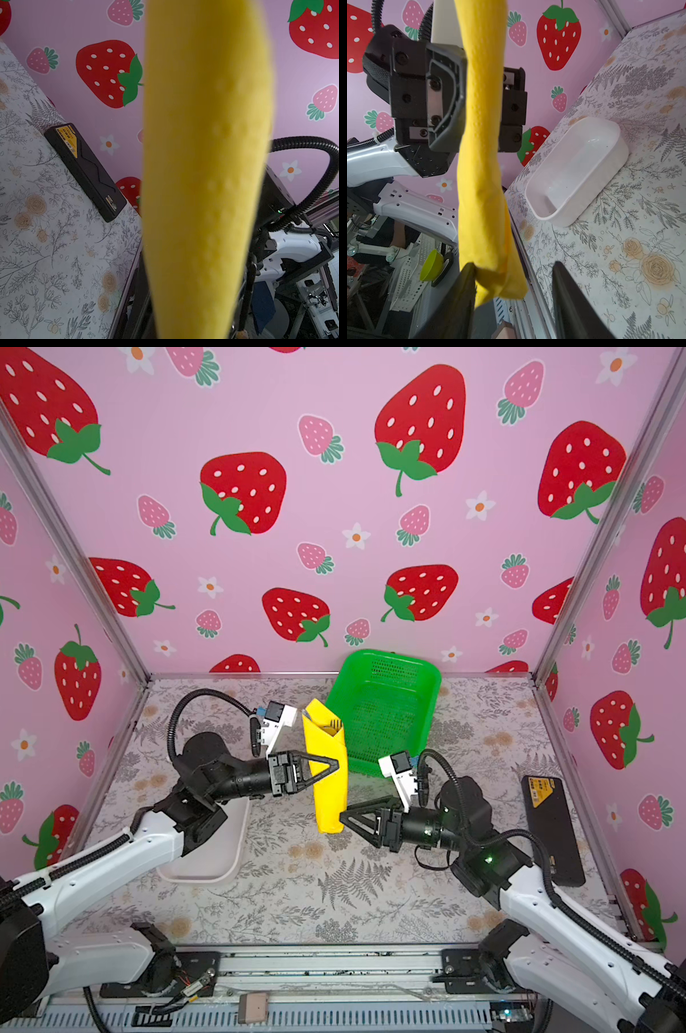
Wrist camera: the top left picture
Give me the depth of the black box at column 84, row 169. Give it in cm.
Approximately 55.5 centimetres.
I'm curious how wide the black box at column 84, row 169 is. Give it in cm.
7.4 centimetres or so.
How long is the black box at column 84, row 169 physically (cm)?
24.5 centimetres end to end.
